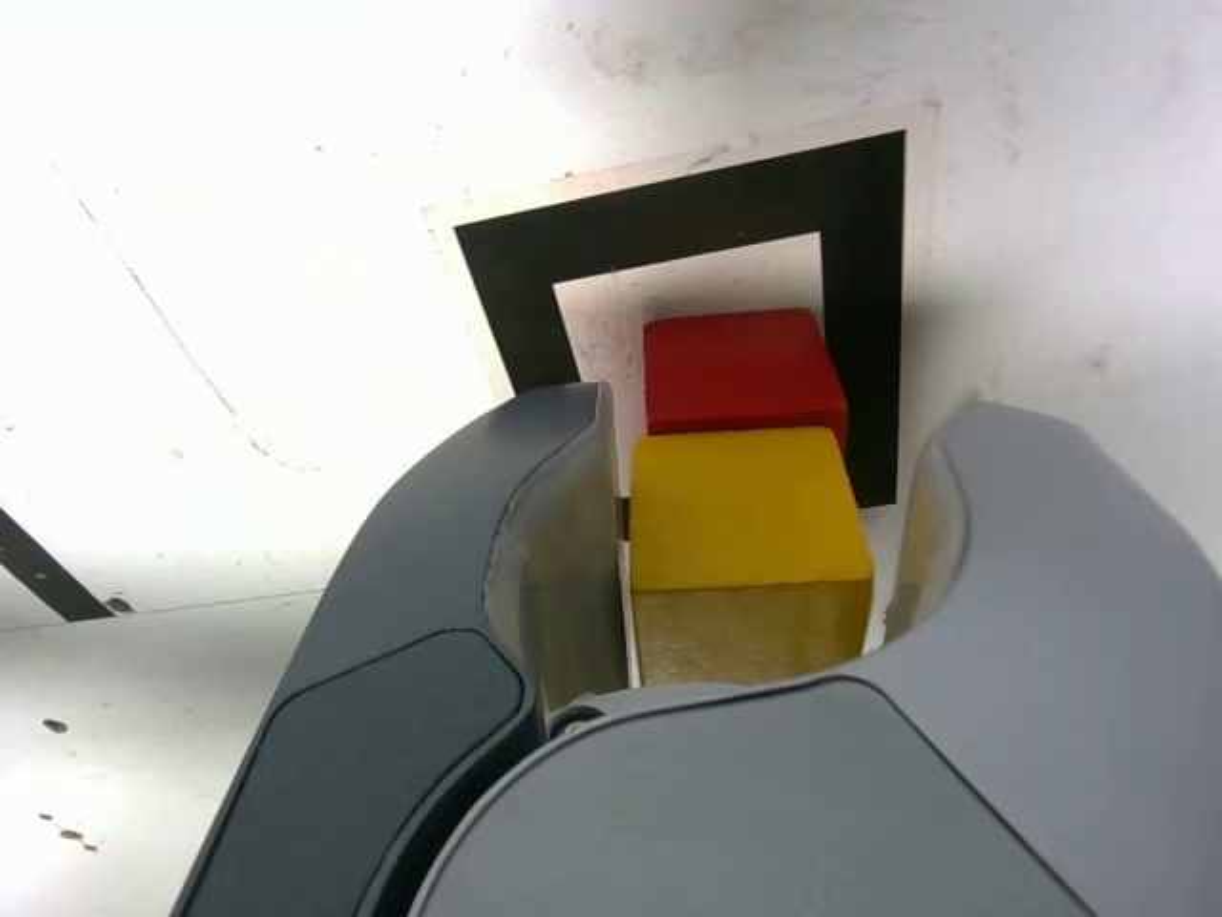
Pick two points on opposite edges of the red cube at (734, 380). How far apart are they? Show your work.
True size ≈ 4.0 cm
Edge pixels: (646, 380), (837, 380)
Size in pixels = 837 - 646 = 191 px
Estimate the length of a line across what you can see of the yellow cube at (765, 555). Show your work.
True size ≈ 3.9 cm
Edge pixels: (630, 563), (868, 549)
Size in pixels = sqrt((868 - 630)^2 + (563 - 549)^2) = 238 px
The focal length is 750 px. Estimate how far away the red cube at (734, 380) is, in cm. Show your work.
Distance from the camera = focal length * true size / size in pixels = 750 * 4.0 / 191 = 15.7 cm
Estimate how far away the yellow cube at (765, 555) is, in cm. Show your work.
Distance from the camera = focal length * true size / size in pixels = 750 * 3.9 / 238 = 12.3 cm
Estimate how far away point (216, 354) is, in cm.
19.1
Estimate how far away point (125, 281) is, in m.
0.18
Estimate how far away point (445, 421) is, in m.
0.20
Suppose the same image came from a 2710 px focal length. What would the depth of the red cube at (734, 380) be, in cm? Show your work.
Distance from the camera = focal length * true size / size in pixels = 2710 * 4.0 / 191 = 56.8 cm
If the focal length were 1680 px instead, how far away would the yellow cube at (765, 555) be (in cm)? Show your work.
Distance from the camera = focal length * true size / size in pixels = 1680 * 3.9 / 238 = 27.5 cm
